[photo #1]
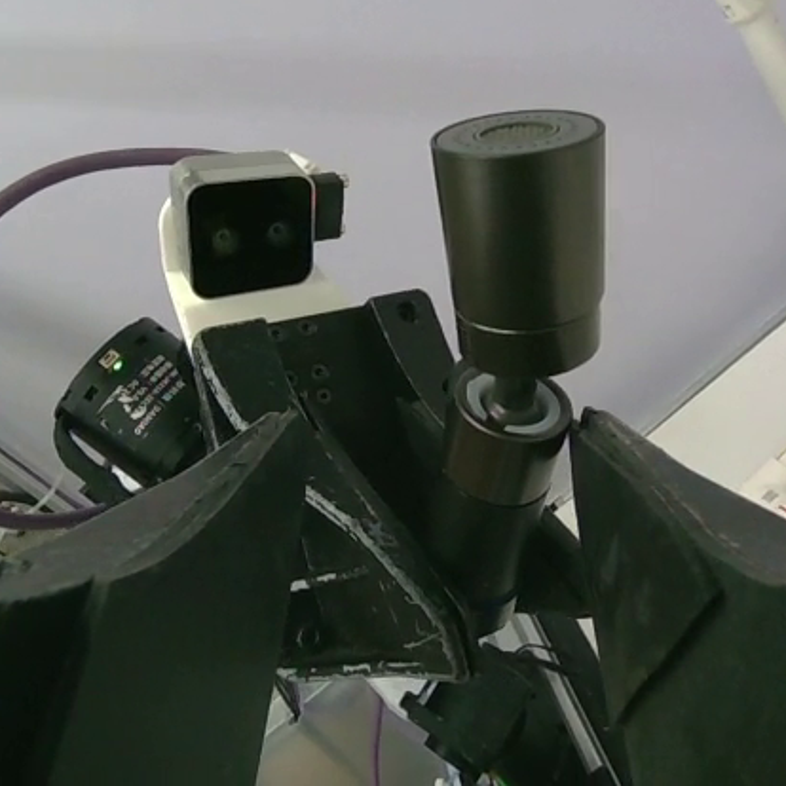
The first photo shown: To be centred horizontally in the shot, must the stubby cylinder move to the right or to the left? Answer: left
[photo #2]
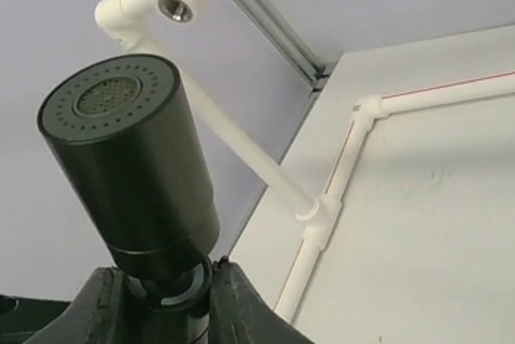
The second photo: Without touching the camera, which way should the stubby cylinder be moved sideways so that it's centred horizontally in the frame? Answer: right
